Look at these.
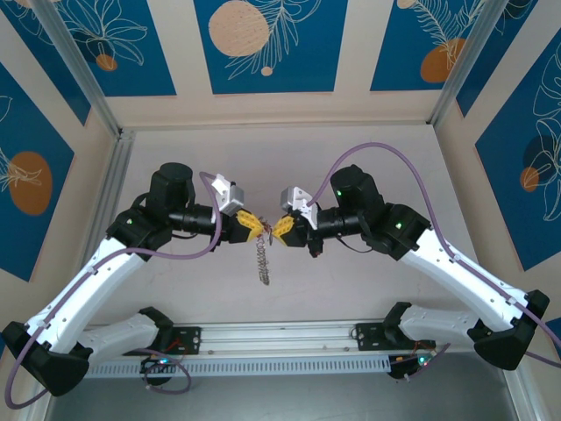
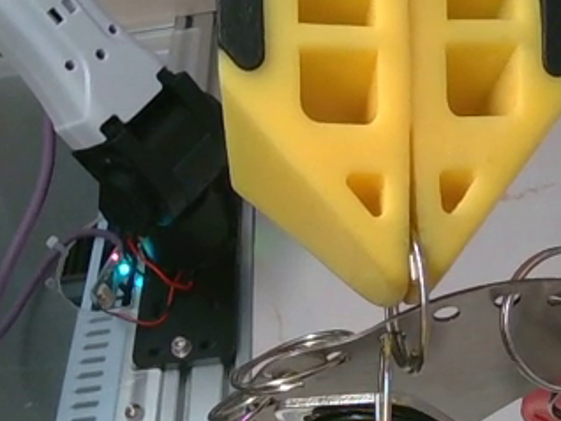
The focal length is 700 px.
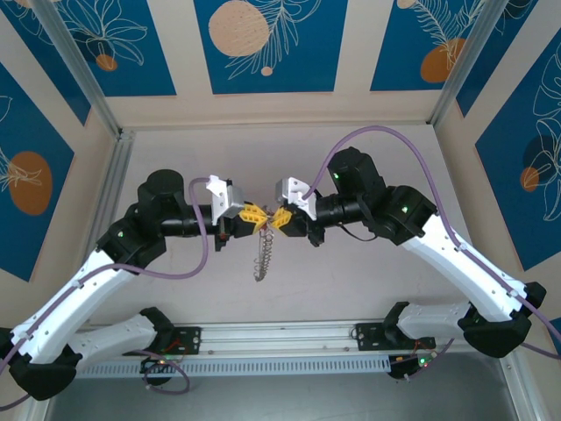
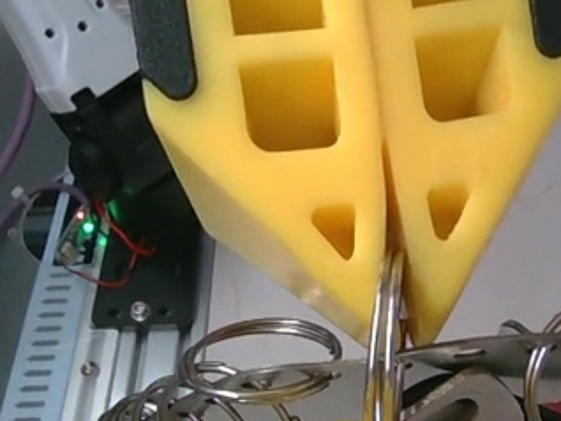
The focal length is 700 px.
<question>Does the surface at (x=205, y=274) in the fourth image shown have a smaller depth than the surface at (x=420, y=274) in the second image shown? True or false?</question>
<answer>false</answer>
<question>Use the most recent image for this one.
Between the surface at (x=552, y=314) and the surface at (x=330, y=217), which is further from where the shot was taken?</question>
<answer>the surface at (x=552, y=314)</answer>
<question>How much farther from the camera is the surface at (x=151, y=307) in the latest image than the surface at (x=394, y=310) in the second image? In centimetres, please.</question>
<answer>40.0 centimetres</answer>
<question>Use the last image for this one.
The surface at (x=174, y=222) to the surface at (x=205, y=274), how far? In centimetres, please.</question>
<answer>approx. 4.5 centimetres</answer>
